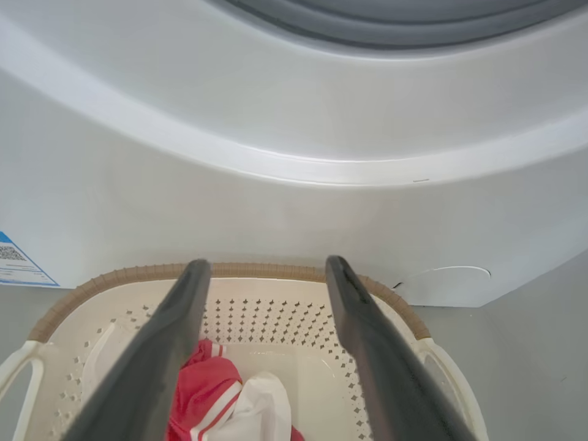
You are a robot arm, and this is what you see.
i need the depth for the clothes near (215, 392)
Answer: 271mm
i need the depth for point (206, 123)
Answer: 165mm
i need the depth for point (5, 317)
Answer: 282mm
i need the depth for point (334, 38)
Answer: 133mm
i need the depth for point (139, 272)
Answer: 210mm
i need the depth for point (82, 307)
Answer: 197mm
